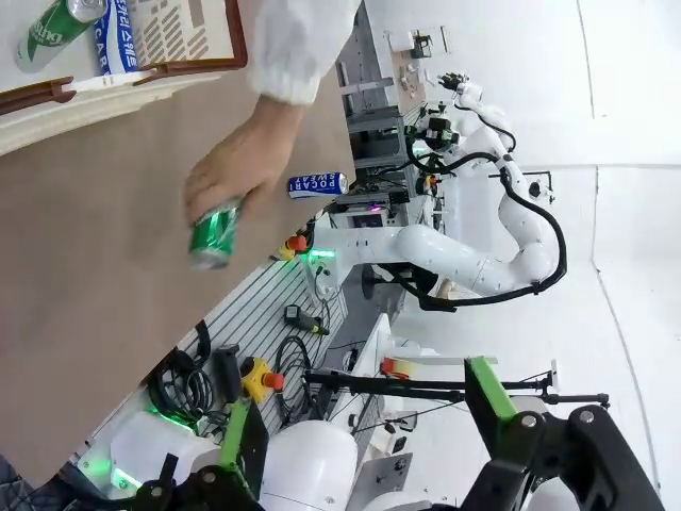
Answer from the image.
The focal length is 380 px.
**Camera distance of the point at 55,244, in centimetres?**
34.7 centimetres

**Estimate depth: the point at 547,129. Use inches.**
118.0 inches

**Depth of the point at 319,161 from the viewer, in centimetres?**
78.7 centimetres

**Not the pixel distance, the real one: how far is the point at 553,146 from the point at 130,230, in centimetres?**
358.8 centimetres

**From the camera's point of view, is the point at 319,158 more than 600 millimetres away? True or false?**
True

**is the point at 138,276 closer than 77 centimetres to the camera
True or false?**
True

